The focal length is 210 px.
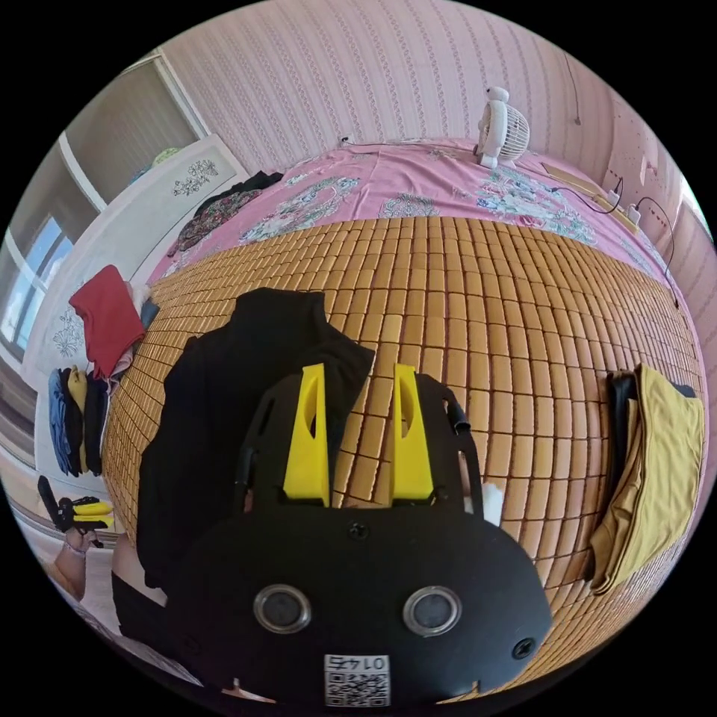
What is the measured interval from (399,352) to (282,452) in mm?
159

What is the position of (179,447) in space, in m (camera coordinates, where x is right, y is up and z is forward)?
(-0.255, -0.117, 0.217)

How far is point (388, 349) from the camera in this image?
0.687ft

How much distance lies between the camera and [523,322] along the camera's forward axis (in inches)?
7.31

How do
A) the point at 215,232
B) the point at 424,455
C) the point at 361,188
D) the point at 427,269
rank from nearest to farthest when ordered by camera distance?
the point at 424,455 → the point at 427,269 → the point at 361,188 → the point at 215,232

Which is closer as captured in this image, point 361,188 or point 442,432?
point 442,432

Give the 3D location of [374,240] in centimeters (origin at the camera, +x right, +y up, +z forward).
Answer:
(2.4, 19.7, 29.8)

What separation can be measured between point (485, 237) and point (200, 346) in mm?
480

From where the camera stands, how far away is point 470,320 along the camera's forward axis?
0.660 feet

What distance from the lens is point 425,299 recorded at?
22.7 centimetres

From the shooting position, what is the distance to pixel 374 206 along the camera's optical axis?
1.173 feet

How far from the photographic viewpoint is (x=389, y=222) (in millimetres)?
314

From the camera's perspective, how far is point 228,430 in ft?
0.71

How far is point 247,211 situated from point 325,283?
0.68m

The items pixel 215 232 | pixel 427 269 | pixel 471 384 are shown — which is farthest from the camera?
pixel 215 232

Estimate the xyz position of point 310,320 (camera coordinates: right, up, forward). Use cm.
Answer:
(-5.9, 5.3, 24.3)

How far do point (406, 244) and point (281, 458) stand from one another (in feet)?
1.02

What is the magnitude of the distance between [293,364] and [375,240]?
0.761ft

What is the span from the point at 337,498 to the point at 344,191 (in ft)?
2.08

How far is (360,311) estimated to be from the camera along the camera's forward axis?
0.24 metres

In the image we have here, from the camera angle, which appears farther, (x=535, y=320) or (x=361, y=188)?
(x=361, y=188)

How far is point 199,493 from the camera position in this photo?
0.609 feet
